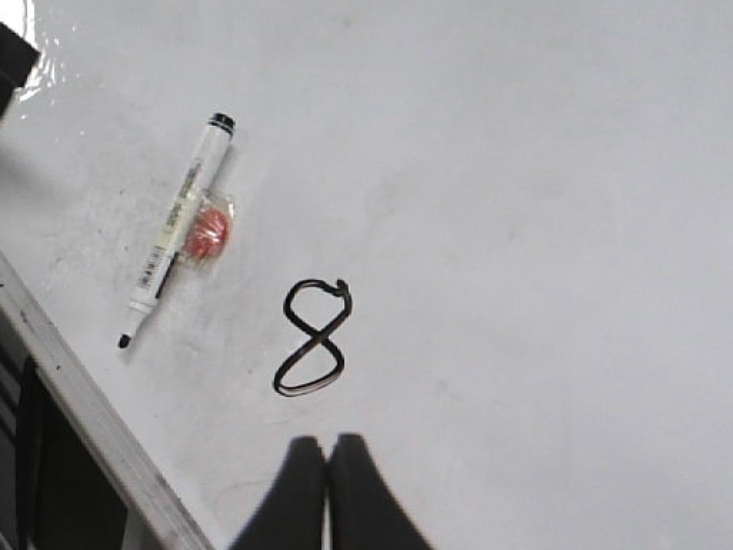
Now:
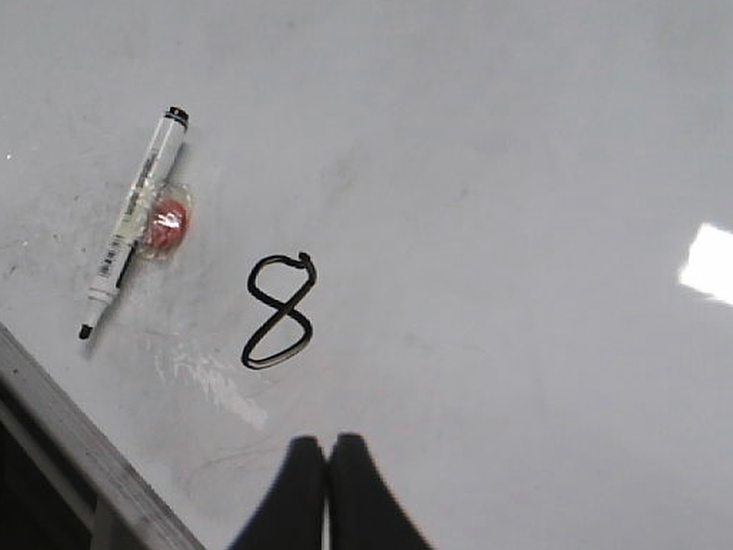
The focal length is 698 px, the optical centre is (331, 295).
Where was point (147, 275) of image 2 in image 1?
[187, 283]
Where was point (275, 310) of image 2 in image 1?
[309, 337]
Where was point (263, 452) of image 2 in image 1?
hidden
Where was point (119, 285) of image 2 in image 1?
[158, 295]
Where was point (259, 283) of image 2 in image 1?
[295, 307]
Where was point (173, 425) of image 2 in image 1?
[204, 441]
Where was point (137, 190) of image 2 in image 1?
[180, 201]
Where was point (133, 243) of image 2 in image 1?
[173, 255]
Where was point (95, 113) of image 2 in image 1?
[142, 102]
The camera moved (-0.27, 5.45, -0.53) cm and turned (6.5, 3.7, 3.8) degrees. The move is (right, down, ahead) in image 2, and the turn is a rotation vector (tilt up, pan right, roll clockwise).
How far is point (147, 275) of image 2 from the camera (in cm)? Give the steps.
In image 1: (187, 283)
Lens distortion: small
With the camera's turn undone = (187, 283) rotated by (-6.5, -3.7, -3.8) degrees = (141, 374)
Parallax in y = 374 - 275 = 99 px
Pixels from centre = 374 - 295 = 79 px
Depth = (focal length * move down - pixels from centre * move ahead) / parallax = (698 * 5.45 - 79 * (-0.53)) / 99 = (3804.1 - (-41.87)) / 99 = 3845.97 / 99 = 38.8 cm
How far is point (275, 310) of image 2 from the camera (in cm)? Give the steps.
In image 1: (309, 337)
Lens distortion: small
With the camera's turn undone = (309, 337) rotated by (-6.5, -3.7, -3.8) degrees = (269, 421)
Parallax in y = 421 - 310 = 111 px
Pixels from centre = 421 - 295 = 126 px
Depth = (focal length * move down - pixels from centre * move ahead) / parallax = (698 * 5.45 - 126 * (-0.53)) / 111 = (3804.1 - (-66.78)) / 111 = 3870.88 / 111 = 34.9 cm
